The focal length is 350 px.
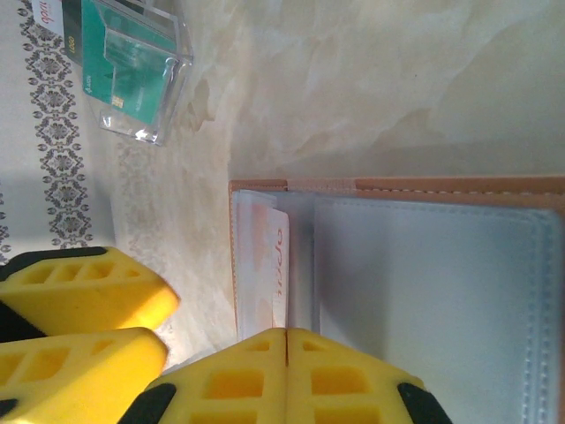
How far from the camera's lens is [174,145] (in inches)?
10.38

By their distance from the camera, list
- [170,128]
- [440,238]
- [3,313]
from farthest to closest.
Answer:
[170,128] > [3,313] > [440,238]

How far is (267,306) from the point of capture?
0.482ft

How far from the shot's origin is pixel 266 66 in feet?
0.469

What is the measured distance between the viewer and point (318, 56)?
4.53 inches

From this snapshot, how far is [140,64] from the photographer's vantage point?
8.85 inches

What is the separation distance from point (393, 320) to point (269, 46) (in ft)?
0.366

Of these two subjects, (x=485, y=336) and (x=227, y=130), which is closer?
(x=485, y=336)

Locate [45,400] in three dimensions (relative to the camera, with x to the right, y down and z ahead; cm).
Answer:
(-6.0, 4.7, 8.7)

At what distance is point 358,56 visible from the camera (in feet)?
0.329

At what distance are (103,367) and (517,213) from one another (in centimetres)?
11.0

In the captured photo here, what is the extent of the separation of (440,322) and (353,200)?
43 mm

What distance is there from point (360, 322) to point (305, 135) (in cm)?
6.7

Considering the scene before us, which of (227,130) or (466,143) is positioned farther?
(227,130)

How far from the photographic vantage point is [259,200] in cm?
14.5

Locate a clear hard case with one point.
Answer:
(169,98)

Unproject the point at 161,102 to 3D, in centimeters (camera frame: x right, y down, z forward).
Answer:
(-8.8, -8.2, 25.3)

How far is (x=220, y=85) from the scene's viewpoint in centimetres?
18.2
